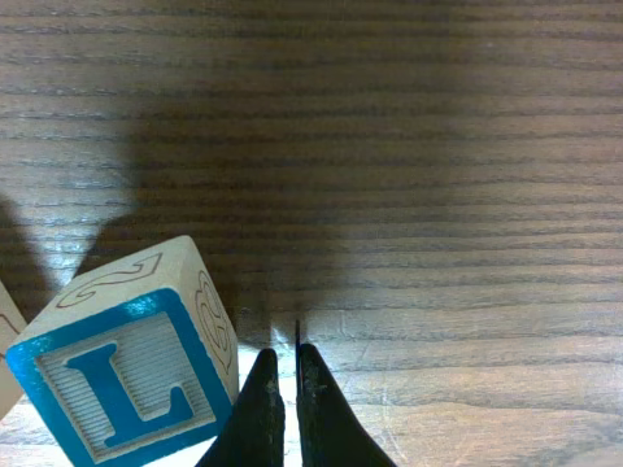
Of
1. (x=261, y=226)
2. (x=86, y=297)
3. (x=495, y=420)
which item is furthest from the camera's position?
(x=495, y=420)

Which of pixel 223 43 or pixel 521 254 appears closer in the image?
pixel 223 43

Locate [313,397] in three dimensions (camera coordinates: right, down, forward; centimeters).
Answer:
(0.0, 2.8, 7.2)

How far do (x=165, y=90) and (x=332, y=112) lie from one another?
36 millimetres

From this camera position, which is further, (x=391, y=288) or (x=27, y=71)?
(x=391, y=288)

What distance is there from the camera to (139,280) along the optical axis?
0.246 feet

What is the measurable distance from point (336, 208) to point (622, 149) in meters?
0.072

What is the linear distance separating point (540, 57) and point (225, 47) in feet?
0.231

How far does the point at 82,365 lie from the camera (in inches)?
2.71

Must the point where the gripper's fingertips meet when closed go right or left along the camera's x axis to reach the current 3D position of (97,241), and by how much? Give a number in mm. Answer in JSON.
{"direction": "left", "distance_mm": 40}

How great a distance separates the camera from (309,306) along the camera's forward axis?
0.104 meters

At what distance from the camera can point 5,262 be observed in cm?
8.7

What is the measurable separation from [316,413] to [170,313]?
0.029 metres

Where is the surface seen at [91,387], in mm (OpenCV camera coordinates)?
(-38, 27, 70)

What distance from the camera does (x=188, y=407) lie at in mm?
74

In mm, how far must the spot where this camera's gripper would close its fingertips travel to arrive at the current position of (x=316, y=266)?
29

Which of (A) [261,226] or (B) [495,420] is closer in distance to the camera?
(A) [261,226]

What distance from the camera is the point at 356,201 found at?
0.099 meters

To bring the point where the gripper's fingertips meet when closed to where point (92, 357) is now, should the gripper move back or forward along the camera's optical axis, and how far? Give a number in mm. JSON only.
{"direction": "back", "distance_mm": 26}

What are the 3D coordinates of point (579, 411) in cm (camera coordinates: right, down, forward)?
(7.8, 5.2, 12.9)

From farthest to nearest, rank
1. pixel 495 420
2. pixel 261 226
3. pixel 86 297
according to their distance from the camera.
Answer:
pixel 495 420
pixel 261 226
pixel 86 297

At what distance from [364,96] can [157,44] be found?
0.044 m

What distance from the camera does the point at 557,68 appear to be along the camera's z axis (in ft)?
0.327

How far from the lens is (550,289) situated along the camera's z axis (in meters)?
0.116

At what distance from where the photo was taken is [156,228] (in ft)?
0.301

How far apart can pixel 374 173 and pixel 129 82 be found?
5.6 cm

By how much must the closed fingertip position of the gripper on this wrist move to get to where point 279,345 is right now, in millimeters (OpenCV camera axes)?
(0, -6, 10)
